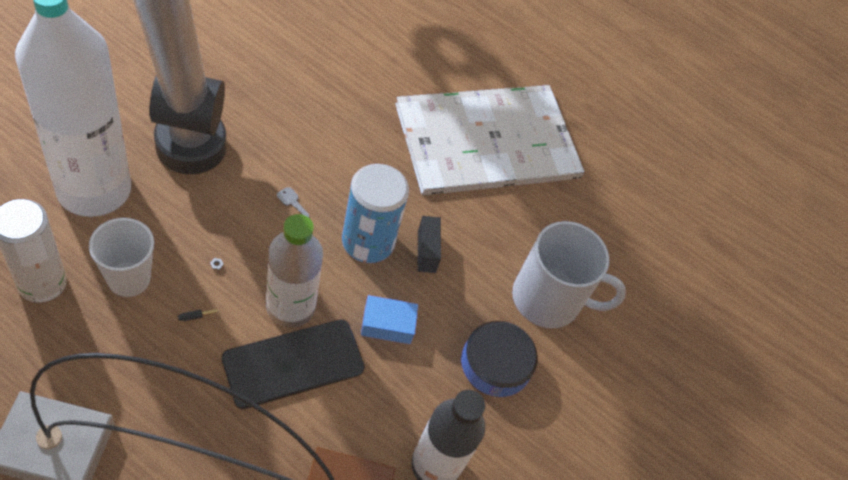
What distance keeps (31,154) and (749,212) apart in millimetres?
950

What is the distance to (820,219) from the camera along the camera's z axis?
1277mm

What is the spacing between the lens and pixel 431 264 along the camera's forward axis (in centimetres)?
110.3

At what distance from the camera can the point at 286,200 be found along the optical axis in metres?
1.138

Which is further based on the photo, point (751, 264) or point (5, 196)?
point (751, 264)

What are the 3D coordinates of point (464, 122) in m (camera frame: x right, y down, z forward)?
(0.056, -0.161, 1.242)

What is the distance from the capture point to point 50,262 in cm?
96.3

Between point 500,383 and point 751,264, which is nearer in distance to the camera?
point 500,383

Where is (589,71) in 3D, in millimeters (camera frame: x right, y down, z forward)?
(248, -252, 1355)

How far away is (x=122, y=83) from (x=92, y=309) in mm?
335

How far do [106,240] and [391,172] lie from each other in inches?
12.87

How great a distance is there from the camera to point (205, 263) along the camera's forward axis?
1.075 meters

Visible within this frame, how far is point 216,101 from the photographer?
3.496 feet

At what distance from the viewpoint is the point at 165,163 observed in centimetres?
112.7

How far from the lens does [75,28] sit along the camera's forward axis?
0.875 meters

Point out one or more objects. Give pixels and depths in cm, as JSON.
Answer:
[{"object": "plug", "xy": [194, 314], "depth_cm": 102.7}, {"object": "bottle", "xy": [450, 437], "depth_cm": 86.8}]

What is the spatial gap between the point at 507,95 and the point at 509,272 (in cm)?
28.3

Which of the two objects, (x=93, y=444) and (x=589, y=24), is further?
(x=589, y=24)
